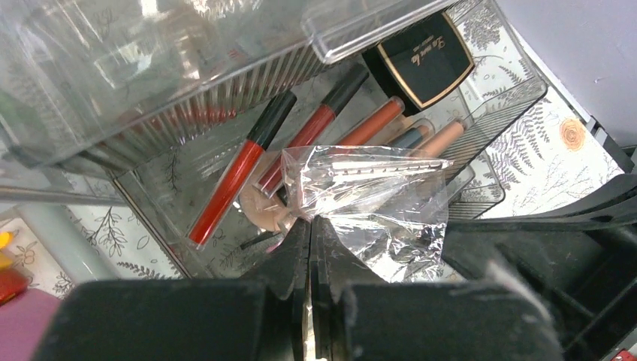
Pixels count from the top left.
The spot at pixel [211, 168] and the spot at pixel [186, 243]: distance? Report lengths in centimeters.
The distance is about 5.7cm.
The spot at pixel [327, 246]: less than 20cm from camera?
Yes.
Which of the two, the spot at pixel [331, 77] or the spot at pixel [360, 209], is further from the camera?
The spot at pixel [331, 77] is deeper.
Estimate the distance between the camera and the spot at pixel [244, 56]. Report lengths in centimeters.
That's 9.8cm.
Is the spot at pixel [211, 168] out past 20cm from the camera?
Yes.
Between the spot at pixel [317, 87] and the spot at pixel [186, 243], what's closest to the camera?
That's the spot at pixel [186, 243].
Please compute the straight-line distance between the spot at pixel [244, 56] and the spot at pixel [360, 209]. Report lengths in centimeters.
Roughly 8.7cm.
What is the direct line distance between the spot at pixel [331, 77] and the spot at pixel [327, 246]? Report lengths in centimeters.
Around 20.6cm.
